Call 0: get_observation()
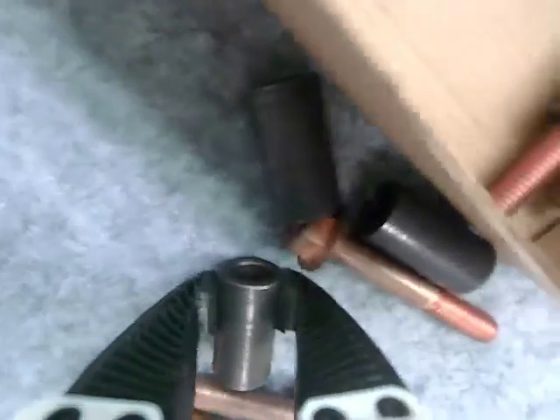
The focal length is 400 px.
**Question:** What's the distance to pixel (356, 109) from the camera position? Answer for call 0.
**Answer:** approximately 11.9 cm

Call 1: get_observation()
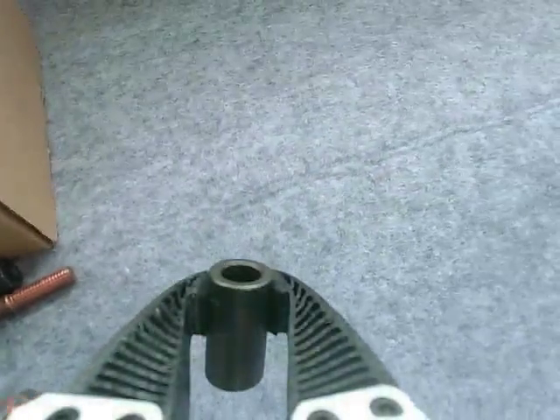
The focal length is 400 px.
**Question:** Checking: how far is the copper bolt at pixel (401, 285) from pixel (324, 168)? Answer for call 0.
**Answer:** approximately 4.8 cm

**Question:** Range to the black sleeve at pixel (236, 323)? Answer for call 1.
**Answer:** approximately 11.0 cm

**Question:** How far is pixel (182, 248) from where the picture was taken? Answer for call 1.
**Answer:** approximately 20.2 cm

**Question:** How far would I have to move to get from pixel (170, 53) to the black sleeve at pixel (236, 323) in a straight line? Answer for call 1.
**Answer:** approximately 22.1 cm

